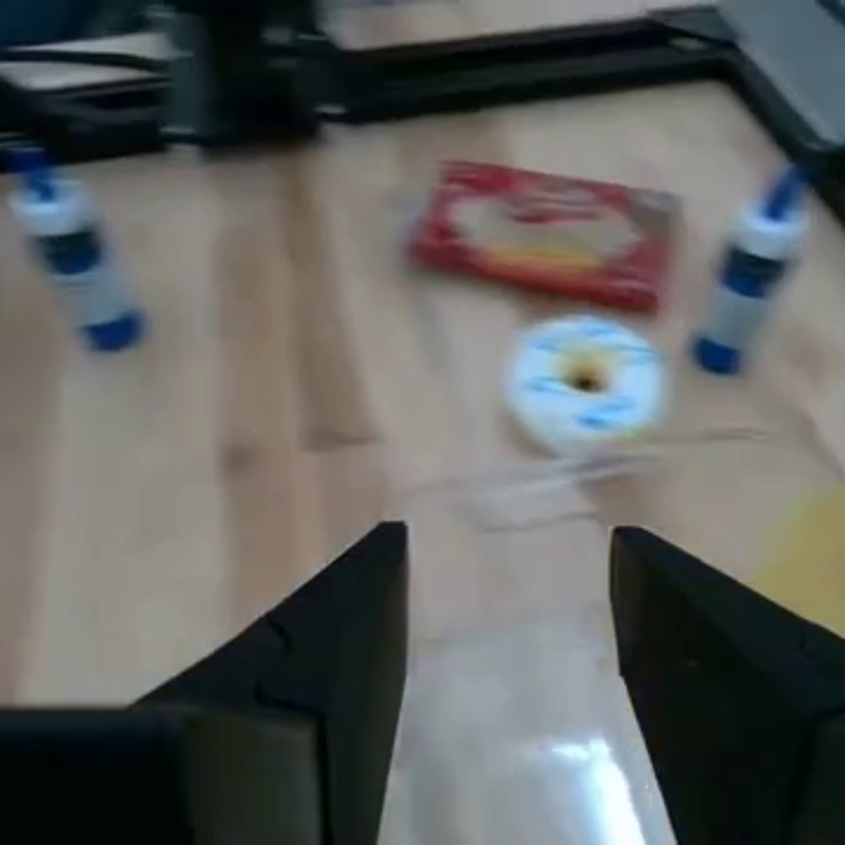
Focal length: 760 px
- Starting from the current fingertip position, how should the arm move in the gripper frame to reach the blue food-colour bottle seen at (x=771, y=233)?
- 14 centimetres to the right, 2 centimetres up and 27 centimetres forward in the gripper frame.
